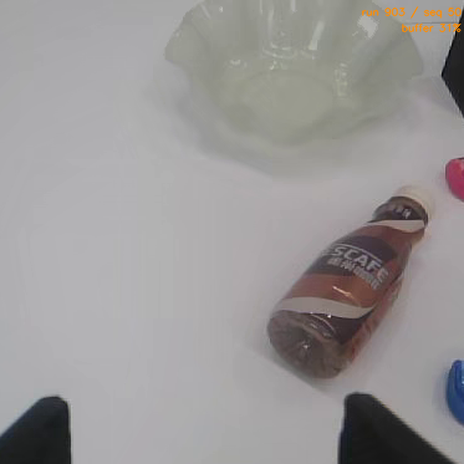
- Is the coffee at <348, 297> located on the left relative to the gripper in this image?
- no
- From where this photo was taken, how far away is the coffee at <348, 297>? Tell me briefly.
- The coffee at <348, 297> lies at roughly 0.367 meters from the camera.
